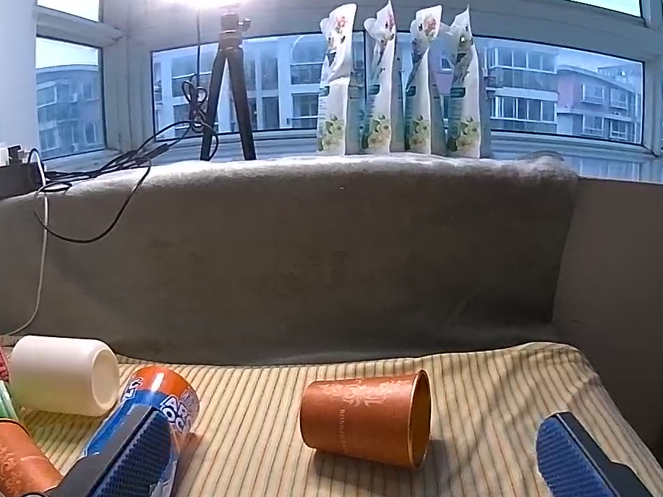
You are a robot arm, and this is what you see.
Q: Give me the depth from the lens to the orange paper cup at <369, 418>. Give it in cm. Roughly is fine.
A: 29cm
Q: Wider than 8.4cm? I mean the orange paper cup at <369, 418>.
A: No
